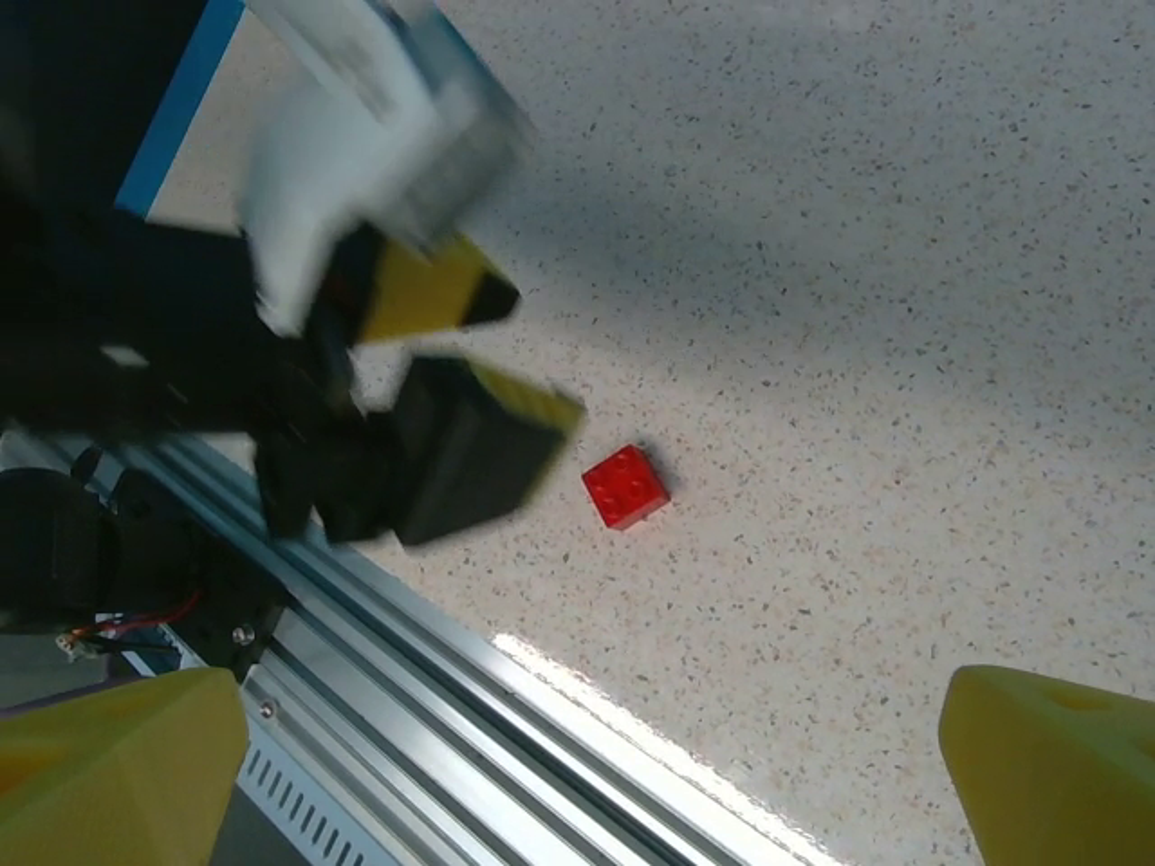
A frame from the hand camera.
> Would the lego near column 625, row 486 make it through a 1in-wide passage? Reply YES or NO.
NO
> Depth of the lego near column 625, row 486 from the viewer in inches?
13.8
